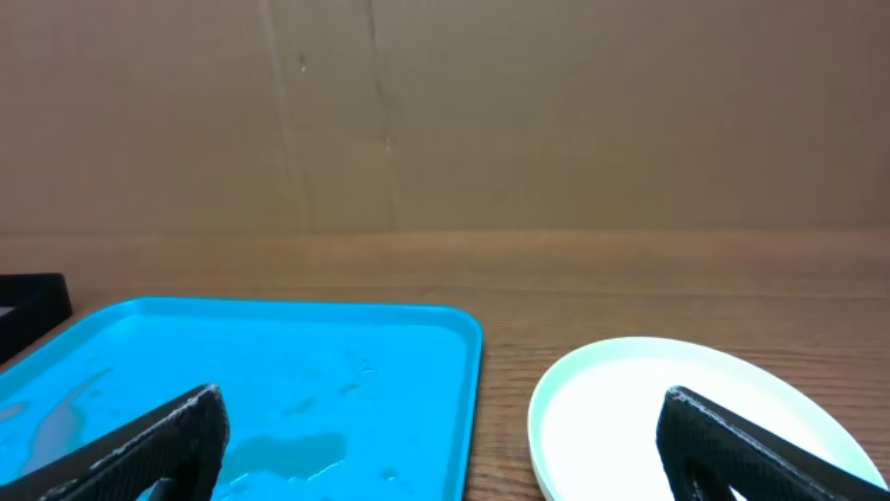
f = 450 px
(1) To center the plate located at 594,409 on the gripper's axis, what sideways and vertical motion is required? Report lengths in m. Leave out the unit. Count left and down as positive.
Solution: [-0.105, 0.158]
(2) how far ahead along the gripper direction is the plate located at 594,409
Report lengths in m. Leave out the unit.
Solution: 0.165
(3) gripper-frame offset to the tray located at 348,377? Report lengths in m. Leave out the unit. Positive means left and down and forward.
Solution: [0.078, 0.180, 0.222]
